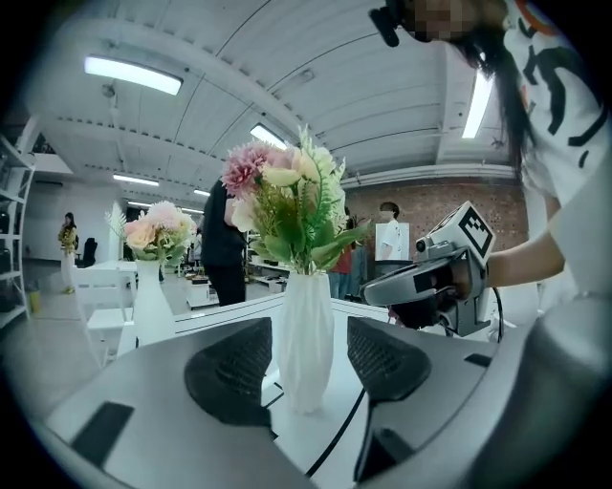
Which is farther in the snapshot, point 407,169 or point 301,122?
point 407,169

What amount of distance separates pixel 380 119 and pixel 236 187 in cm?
250.5

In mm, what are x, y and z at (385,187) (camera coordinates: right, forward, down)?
(1617, 2703, -1236)

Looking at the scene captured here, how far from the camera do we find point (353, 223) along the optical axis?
9.394 ft

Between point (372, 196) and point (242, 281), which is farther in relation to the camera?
point (372, 196)

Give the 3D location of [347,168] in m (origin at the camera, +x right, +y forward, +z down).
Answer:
(0.877, 2.970, -1.759)

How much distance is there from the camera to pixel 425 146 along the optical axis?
1.801m

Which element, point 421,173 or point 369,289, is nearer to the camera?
point 369,289

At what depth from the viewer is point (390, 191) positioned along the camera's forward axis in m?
2.648

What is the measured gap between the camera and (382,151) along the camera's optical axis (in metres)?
2.221

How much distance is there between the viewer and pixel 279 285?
315.4cm

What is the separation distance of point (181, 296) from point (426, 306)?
3434 mm

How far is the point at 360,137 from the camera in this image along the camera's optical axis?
1.970 m

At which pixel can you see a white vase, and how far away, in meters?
(304, 349), 0.129 meters

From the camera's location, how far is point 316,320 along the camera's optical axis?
5.32 inches

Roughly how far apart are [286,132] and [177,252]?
8.359 ft

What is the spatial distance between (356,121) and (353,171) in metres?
1.443

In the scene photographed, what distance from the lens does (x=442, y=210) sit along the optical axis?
2082 millimetres
